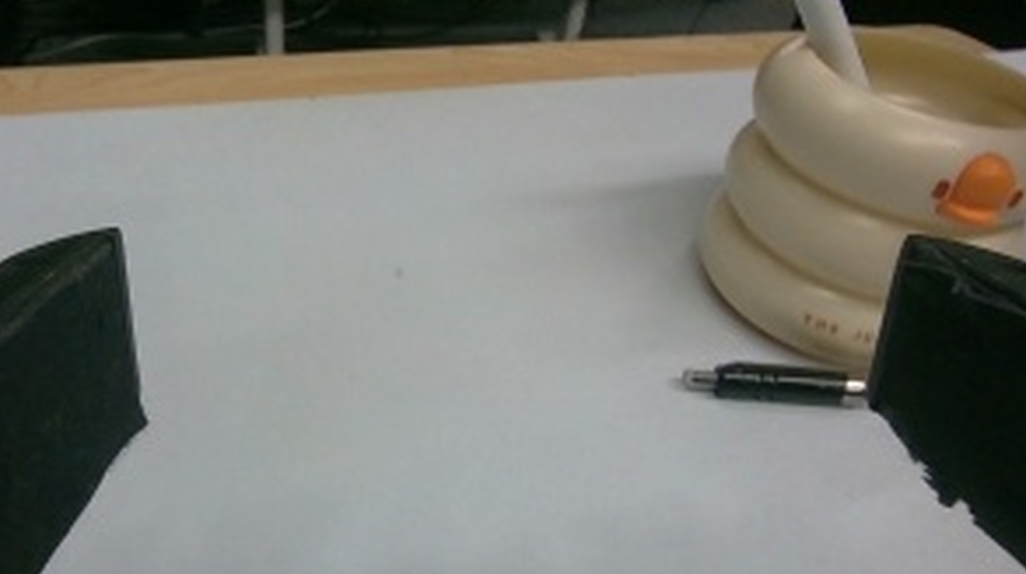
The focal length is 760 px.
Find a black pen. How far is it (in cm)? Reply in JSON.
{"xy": [744, 379], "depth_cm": 26.0}
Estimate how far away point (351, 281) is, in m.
0.292
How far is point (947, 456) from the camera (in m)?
0.078
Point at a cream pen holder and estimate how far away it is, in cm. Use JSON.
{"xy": [943, 152], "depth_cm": 22.5}
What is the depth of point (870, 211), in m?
0.244
